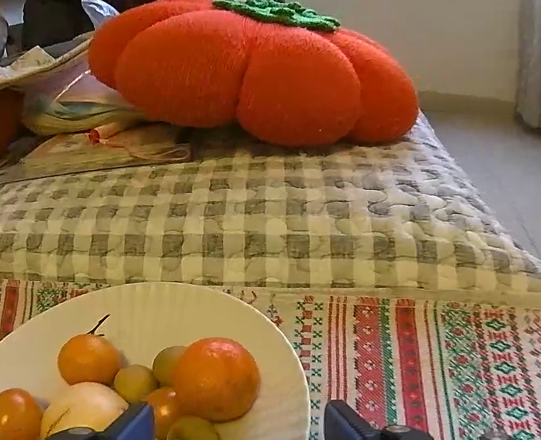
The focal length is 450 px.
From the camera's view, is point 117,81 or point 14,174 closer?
point 117,81

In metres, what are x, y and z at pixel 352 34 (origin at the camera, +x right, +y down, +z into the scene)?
(0.096, -0.220, 0.491)

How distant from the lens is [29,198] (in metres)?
0.391

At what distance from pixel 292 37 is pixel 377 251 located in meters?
0.220

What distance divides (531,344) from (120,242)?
1.040 feet

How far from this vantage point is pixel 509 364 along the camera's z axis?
265 mm

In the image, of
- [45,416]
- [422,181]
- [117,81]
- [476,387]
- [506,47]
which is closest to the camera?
[45,416]

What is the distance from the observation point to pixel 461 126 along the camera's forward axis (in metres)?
1.895

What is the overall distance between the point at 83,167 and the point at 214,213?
0.195 meters

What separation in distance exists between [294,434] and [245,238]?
0.165 meters

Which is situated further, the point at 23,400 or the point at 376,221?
the point at 376,221

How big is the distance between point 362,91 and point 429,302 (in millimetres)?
211

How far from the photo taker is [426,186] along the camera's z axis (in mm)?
360

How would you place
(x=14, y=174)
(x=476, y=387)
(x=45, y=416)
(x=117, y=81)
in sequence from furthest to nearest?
(x=14, y=174)
(x=117, y=81)
(x=476, y=387)
(x=45, y=416)

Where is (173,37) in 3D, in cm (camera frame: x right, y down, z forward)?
(-8.5, -17.2, 38.7)

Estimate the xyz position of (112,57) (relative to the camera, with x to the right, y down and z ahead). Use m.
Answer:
(-0.157, -0.174, 0.427)

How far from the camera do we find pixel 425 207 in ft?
1.101

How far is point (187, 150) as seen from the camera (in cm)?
44.0

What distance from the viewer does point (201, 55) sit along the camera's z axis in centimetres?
38.0

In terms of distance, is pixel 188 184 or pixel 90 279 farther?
pixel 188 184

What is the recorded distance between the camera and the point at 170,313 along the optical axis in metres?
0.277

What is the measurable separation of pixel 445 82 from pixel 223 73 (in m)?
1.947

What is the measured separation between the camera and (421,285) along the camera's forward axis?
30.6cm
